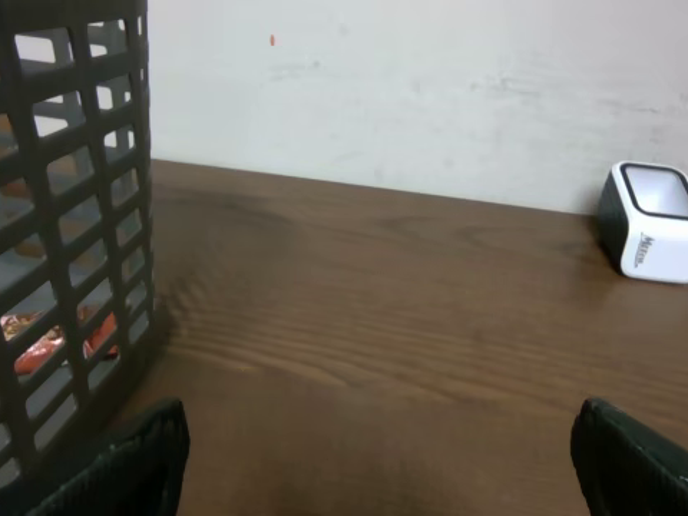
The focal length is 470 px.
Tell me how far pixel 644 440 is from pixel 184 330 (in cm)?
33.9

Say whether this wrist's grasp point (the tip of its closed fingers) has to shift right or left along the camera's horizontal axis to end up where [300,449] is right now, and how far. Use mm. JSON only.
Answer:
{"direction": "left", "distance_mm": 32}

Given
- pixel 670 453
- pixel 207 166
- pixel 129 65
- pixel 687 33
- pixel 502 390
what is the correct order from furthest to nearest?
1. pixel 207 166
2. pixel 687 33
3. pixel 502 390
4. pixel 129 65
5. pixel 670 453

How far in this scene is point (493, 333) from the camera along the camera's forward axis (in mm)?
376

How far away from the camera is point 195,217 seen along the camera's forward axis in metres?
0.514

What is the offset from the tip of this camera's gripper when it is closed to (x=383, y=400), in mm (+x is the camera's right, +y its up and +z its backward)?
(21, -62, -218)

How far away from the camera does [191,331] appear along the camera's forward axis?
362 mm

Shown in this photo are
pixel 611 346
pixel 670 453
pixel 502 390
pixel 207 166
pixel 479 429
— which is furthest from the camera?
pixel 207 166

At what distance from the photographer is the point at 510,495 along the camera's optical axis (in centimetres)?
25.8

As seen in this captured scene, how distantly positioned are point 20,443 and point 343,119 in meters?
0.464

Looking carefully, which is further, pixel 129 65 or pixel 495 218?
pixel 495 218

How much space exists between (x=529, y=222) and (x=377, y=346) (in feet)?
0.973

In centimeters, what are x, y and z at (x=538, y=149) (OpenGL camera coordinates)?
(23.7, 13.2, -55.1)

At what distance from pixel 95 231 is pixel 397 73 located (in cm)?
40.5

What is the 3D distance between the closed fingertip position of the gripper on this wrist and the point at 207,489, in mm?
202

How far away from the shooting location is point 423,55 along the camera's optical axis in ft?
1.714

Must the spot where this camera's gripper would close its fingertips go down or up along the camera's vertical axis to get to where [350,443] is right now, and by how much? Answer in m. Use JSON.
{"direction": "down", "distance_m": 0.080}

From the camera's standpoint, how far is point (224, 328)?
367mm

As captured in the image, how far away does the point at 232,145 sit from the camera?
0.618 m

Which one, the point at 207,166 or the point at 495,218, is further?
the point at 207,166

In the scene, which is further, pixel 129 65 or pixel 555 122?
pixel 555 122

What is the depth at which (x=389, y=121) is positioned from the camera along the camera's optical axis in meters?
0.567

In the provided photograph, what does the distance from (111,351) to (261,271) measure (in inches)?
6.47

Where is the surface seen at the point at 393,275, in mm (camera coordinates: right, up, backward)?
(47, -17, -439)

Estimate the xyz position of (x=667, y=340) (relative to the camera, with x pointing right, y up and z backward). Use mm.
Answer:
(276, -70, -376)

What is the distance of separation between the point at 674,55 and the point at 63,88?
56.8 centimetres

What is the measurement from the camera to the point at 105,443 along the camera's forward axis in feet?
0.249
